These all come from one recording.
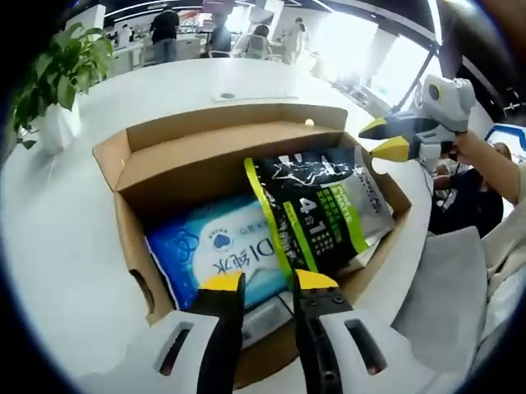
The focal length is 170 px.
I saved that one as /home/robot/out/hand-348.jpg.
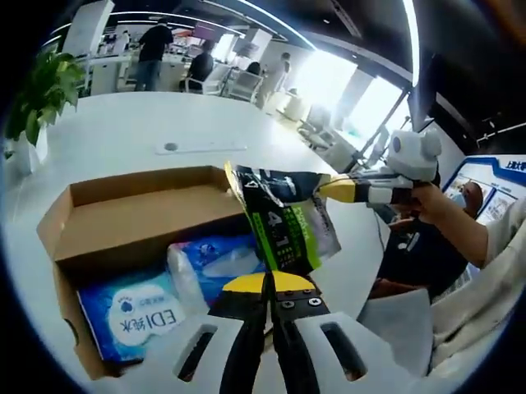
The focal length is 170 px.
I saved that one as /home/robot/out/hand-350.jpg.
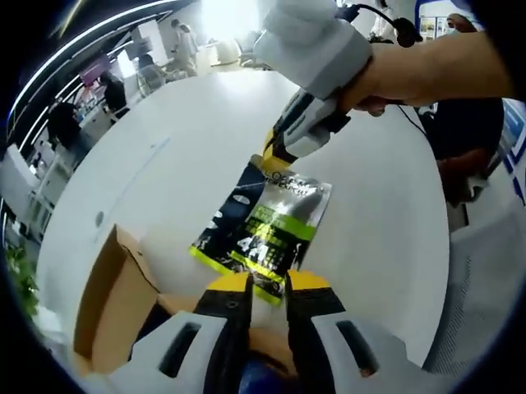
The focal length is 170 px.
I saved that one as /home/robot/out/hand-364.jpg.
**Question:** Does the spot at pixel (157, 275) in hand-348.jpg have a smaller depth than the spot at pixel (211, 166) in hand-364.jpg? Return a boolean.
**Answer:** true

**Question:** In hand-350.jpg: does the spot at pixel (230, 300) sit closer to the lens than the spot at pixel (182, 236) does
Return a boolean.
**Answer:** true

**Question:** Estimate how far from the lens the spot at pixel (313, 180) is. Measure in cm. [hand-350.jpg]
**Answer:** approximately 22.2 cm

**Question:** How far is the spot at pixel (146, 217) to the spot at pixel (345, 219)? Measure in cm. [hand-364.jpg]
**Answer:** approximately 28.5 cm

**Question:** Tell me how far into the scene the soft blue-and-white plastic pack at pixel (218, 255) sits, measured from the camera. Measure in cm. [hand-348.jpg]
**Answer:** approximately 14.9 cm

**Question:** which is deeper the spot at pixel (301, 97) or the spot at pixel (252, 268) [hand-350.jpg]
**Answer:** the spot at pixel (301, 97)

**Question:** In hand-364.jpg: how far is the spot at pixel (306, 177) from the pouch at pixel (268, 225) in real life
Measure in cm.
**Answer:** approximately 8.5 cm

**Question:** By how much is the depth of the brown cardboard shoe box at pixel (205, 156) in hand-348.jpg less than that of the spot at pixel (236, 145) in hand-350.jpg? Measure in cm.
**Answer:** 42.7 cm

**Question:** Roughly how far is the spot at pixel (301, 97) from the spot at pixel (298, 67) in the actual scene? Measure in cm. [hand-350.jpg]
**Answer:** approximately 109.8 cm

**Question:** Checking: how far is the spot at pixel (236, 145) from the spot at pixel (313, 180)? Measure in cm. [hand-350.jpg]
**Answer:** approximately 40.6 cm

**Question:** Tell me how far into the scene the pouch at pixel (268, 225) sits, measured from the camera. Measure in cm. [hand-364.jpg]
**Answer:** approximately 19.7 cm

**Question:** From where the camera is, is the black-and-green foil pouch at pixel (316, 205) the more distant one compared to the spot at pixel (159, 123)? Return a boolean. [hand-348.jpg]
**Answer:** false

